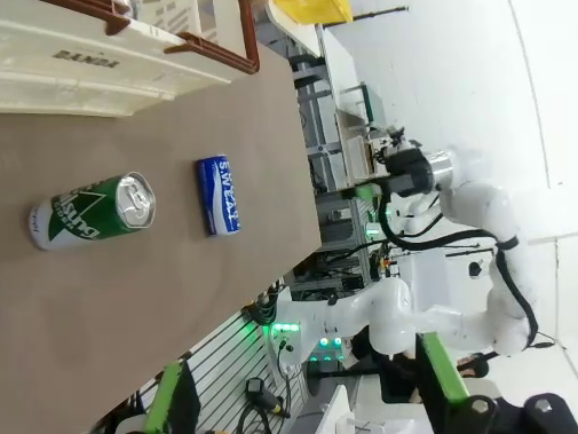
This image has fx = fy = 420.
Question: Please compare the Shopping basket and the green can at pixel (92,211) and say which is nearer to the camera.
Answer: the Shopping basket

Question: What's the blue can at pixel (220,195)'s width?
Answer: 2.1 inches

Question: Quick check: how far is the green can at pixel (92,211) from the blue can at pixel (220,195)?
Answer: 13.7 inches

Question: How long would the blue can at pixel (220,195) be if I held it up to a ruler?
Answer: 5.1 inches

